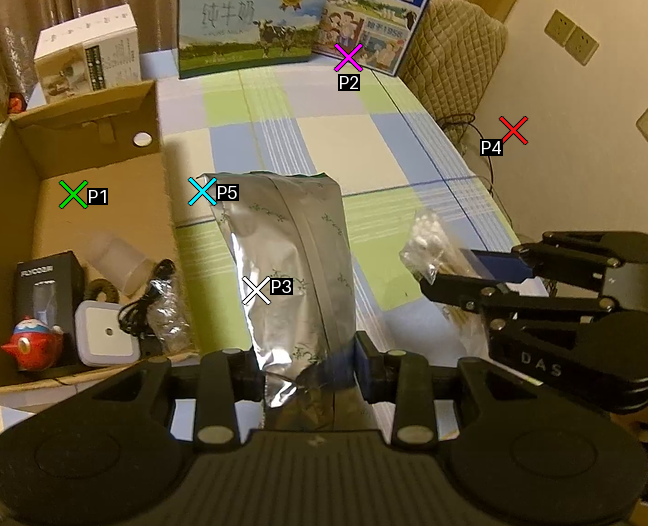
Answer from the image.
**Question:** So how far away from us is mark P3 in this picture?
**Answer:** 11.8 cm

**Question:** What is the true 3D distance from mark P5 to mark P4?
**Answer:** 96.6 cm

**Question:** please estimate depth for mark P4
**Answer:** 91.0 cm

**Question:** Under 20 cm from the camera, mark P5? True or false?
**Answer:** False

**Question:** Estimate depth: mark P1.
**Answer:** 36.9 cm

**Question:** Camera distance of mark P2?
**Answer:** 64.9 cm

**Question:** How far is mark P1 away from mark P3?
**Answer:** 41.9 cm

